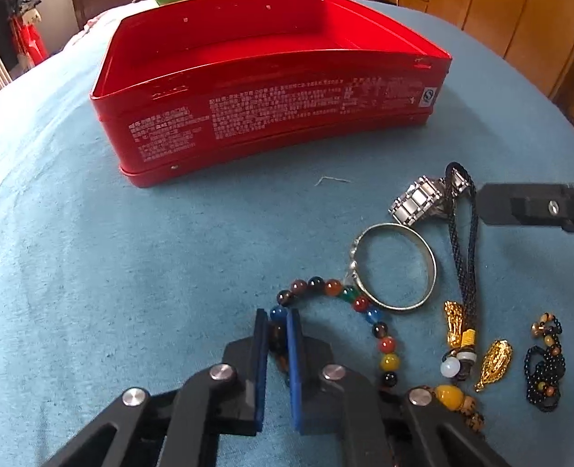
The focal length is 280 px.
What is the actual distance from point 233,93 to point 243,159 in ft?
0.158

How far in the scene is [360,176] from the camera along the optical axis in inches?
6.73

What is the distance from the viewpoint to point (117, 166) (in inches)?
6.56

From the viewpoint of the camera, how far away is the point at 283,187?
0.162 meters

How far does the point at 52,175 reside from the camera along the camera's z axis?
16.3 cm

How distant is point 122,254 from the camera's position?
13.3cm

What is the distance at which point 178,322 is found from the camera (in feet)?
0.387

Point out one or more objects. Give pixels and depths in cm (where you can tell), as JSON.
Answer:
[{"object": "red tin", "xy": [275, 106], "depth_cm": 15.0}, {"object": "beaded bracelet", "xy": [371, 315]}, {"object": "silver bangle", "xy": [431, 267]}]

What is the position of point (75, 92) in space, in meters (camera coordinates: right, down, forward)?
(-0.247, -0.174, 0.233)

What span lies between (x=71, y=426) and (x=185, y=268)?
107mm

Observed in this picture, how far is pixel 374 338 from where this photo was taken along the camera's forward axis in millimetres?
120

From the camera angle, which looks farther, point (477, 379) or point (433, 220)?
point (433, 220)

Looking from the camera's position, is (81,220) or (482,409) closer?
(482,409)

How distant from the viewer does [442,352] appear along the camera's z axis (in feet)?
0.385

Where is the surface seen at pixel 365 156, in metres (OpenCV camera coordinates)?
(0.053, -0.052, 0.181)

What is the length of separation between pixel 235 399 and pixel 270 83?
0.143 m

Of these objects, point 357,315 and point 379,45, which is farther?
point 379,45

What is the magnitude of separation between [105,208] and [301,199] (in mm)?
120
